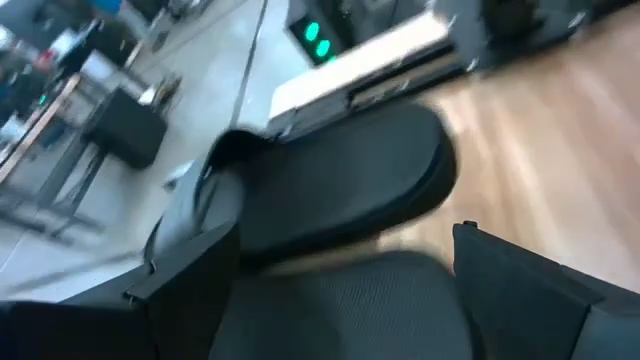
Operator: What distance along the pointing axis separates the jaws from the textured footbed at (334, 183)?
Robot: 3.3 inches ahead.
